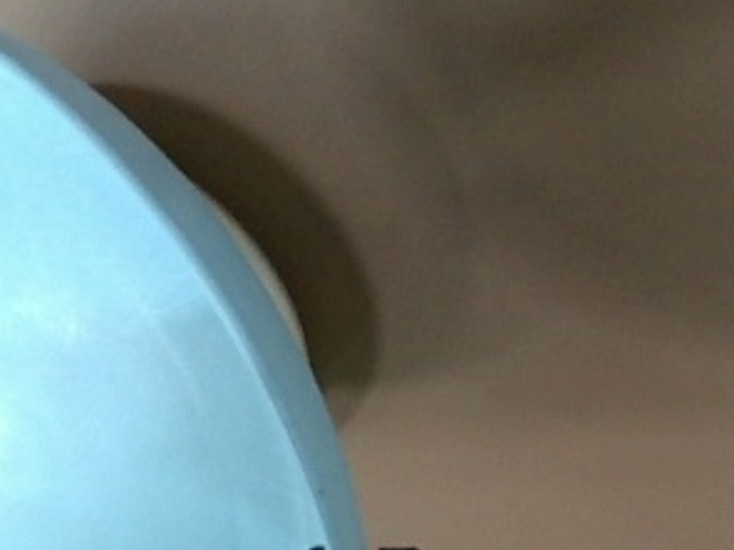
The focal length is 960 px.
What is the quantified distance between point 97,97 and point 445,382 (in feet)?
0.912

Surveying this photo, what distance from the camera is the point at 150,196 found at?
0.117m

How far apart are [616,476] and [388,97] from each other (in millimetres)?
177

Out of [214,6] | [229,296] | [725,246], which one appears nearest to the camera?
[229,296]

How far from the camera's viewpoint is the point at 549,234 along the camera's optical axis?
0.326 metres

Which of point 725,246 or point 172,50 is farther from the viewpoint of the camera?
point 172,50

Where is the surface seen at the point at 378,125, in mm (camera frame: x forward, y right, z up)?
(331, 4, 52)

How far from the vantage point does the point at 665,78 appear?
27.7 cm

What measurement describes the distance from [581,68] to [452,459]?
193mm

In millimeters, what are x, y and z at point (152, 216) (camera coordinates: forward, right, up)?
(117, -26, 7)

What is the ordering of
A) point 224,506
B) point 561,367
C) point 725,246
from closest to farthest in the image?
point 224,506 < point 725,246 < point 561,367

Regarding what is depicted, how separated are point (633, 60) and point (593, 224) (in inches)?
2.39

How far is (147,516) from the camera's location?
0.550 feet

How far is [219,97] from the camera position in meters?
0.353

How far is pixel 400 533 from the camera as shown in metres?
0.456

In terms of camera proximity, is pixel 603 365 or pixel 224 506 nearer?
pixel 224 506

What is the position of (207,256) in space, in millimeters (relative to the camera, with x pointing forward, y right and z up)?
(120, -19, 2)

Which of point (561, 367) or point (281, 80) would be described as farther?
point (561, 367)

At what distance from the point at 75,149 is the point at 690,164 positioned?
0.688 ft

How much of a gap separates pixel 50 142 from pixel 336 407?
297 mm

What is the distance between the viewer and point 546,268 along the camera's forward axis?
33.6cm

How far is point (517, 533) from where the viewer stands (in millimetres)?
420

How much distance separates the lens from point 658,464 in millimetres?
366
